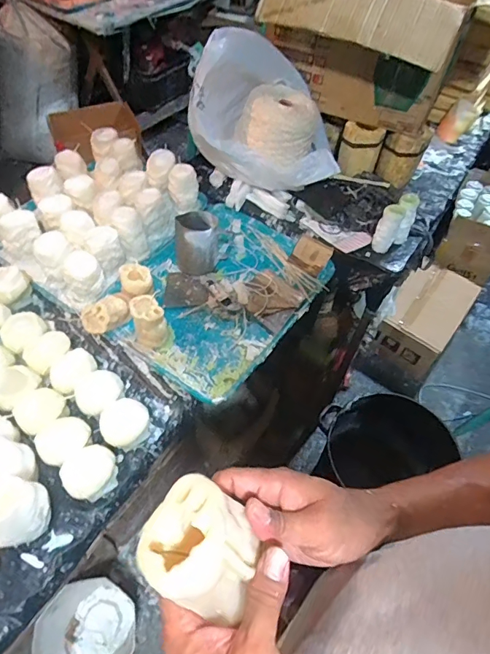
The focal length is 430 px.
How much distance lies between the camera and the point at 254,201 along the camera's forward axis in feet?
3.272

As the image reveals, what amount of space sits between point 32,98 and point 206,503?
217.9 cm

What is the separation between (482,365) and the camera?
1.638m

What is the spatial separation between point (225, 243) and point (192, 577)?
80.9 centimetres

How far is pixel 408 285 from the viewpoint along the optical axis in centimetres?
165.0

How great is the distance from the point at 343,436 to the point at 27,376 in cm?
85.7

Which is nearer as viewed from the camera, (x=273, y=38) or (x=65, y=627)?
(x=273, y=38)

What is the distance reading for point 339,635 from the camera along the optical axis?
0.928 ft

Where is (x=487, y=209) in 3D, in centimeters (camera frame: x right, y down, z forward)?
(93.0, -45.2, 166.7)

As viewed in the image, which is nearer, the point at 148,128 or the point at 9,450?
the point at 9,450

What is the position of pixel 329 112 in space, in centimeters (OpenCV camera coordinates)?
(19.3, -48.8, 98.8)

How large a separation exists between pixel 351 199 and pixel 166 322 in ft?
1.649

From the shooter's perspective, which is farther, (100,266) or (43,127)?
(43,127)

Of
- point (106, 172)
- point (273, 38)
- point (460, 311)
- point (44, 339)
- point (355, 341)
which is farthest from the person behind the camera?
point (460, 311)

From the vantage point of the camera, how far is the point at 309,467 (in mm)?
1384

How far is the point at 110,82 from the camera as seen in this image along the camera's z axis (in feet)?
6.591

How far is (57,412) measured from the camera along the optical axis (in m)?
0.708

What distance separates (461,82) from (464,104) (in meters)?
0.054

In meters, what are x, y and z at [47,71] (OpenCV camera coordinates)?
(-0.861, -1.111, 1.890)

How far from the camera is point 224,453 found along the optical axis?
130.3cm

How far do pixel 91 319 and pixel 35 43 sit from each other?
167.6 centimetres

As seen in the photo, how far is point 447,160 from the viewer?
1169mm

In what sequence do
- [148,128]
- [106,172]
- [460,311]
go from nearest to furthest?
[106,172] → [460,311] → [148,128]
